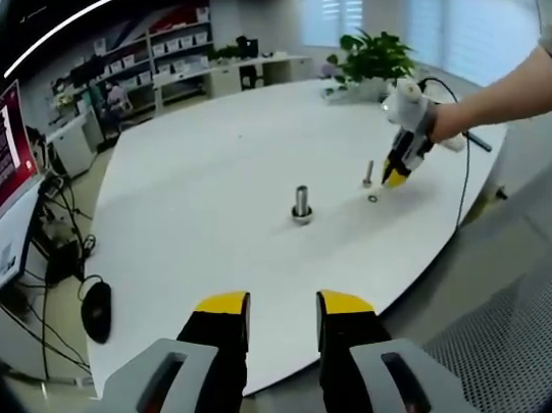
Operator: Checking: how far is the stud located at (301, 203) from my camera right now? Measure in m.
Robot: roughly 0.348 m
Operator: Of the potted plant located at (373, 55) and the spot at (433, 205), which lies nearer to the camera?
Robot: the spot at (433, 205)
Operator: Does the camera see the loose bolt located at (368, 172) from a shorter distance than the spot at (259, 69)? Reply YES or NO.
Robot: YES
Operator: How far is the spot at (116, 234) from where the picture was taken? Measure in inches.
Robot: roughly 14.9 in
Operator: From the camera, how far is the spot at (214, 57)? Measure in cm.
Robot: roughly 273.5 cm
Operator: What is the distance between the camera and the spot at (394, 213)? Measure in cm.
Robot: roughly 36.7 cm
